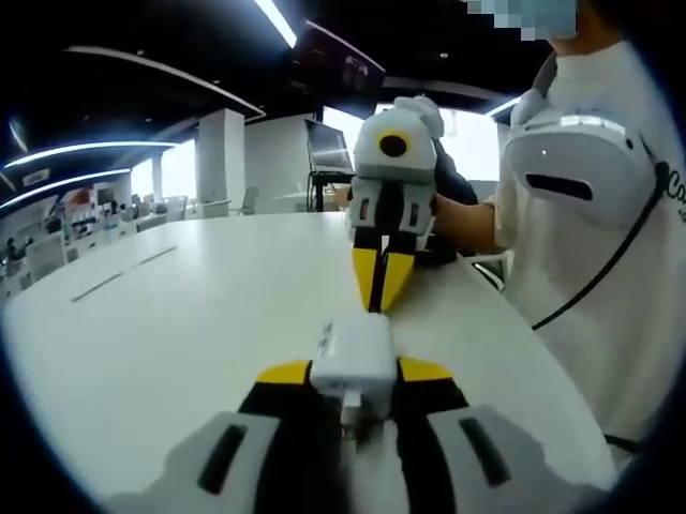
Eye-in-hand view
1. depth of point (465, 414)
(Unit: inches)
2.1 inches
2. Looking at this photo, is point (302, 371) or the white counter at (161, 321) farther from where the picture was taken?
the white counter at (161, 321)
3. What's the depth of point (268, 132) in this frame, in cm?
449.4 centimeters
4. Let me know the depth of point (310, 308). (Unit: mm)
191 millimeters
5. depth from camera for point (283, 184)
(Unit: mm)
4761 millimeters
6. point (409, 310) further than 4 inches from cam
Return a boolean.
true
